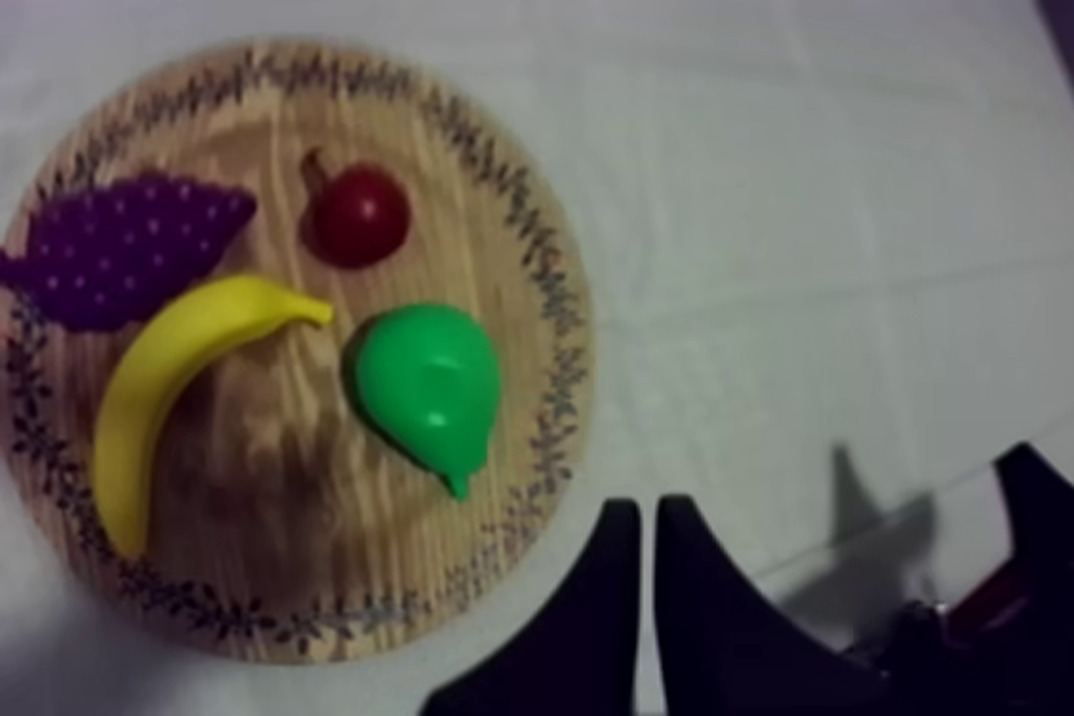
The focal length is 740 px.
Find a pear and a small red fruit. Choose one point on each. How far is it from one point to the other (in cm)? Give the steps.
Pear: pixel (429, 387), depth ≈ 31.8 cm
Small red fruit: pixel (360, 216), depth ≈ 32.5 cm
Gap across the image ≈ 8.9 cm
Depth gap = 32.5 - 31.8 = 0.7 cm
Total distance = √(gap across the image² + depth gap²) = √(8.9² + 0.7²) = 8.9 cm
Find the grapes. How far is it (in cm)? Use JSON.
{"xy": [124, 250], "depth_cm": 25.9}
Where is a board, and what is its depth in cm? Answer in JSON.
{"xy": [566, 389], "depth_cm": 40.4}
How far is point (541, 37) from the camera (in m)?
0.44
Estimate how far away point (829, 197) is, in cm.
55.5
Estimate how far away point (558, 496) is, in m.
0.39
